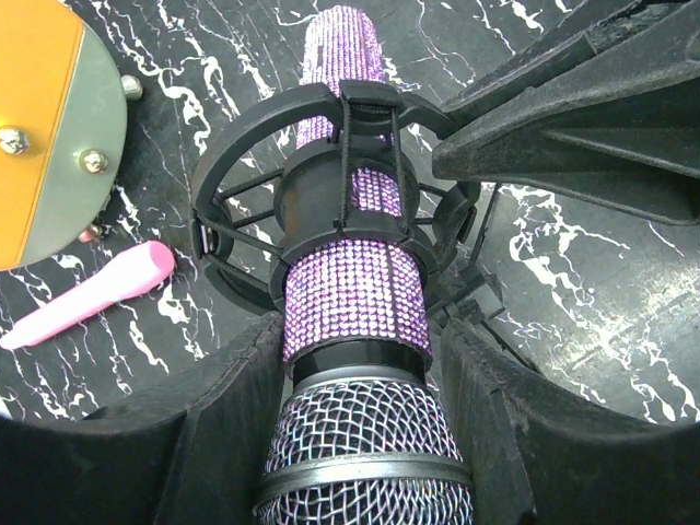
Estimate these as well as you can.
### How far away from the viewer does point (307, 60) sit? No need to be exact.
Maybe 212 mm.

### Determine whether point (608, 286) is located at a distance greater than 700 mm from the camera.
no

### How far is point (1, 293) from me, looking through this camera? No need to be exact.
About 559 mm from the camera.

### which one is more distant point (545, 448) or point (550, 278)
Point (550, 278) is more distant.

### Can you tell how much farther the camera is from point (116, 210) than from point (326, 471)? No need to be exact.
418 mm, approximately.

